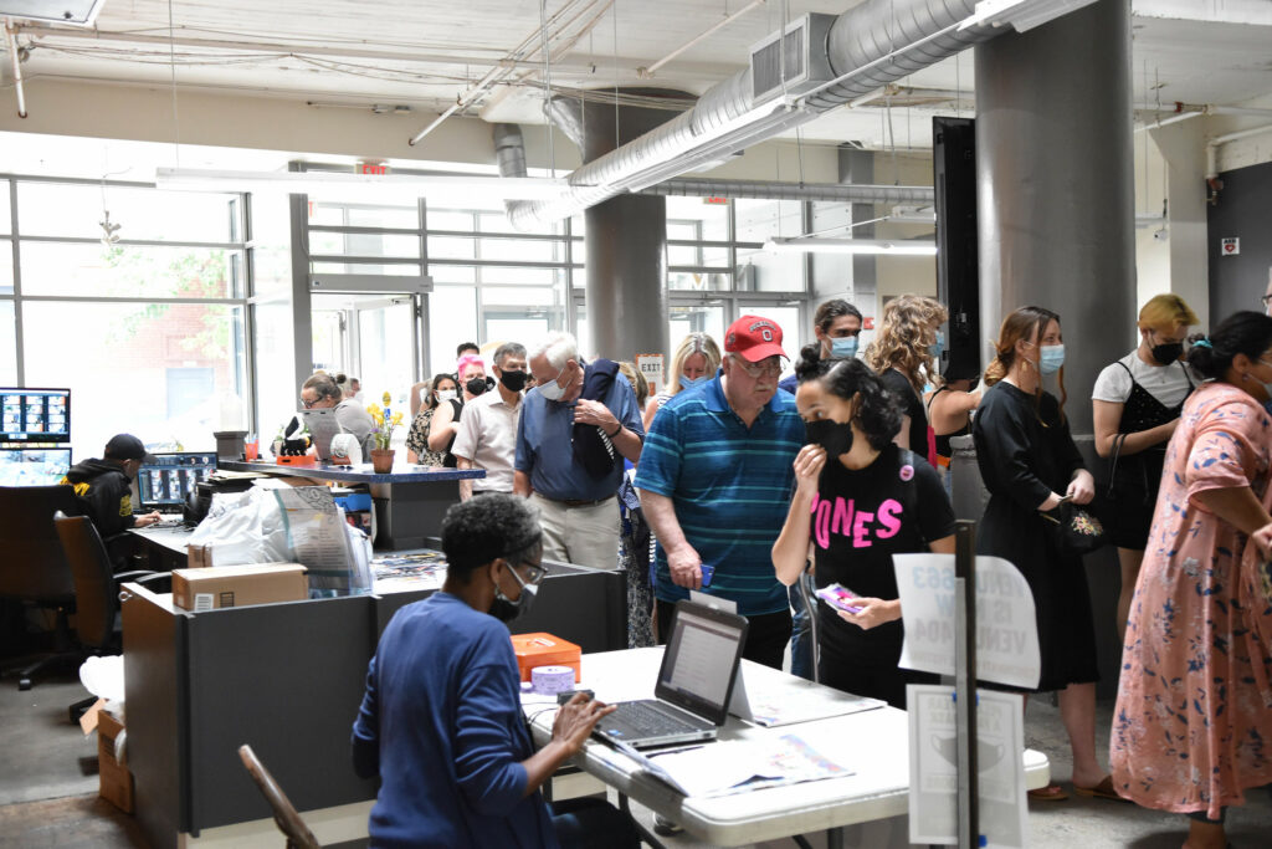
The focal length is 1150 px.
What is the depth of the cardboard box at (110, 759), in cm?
427.0
